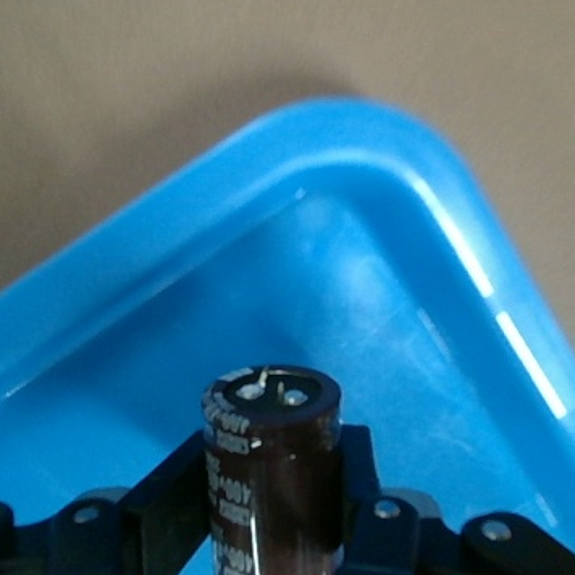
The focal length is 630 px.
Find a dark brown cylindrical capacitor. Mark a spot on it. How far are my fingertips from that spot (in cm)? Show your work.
Where the fingertips would meet: pixel (276, 482), depth: about 16.4 cm
Dark brown cylindrical capacitor: pixel (272, 415), depth: about 12.5 cm
Ahead = object depth - fingertip depth = 12.5 - 16.4 = -3.9 cm
Right of the fingertips: about 0.2 cm
Down from the fingertips: about -2.8 cm
Distance = sqrt(ahead^2 + right^2 + down^2) = sqrt((-3.9)^2 + 0.2^2 + (-2.8)^2) = 4.8 cm
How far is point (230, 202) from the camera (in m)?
0.135
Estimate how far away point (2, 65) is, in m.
0.152
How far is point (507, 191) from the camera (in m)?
0.178
